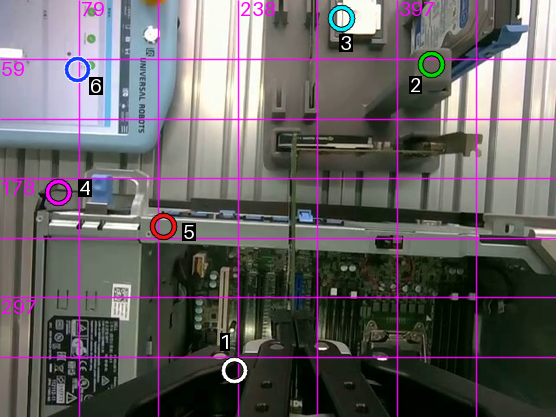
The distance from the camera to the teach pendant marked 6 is 36.6 cm.
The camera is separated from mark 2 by 26.1 cm.
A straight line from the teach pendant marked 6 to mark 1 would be 39.3 cm long.
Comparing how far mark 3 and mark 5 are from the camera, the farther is mark 3.
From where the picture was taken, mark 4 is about 24.5 cm away.
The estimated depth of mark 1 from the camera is 9.6 cm.
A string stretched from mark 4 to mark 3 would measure 33.7 cm.
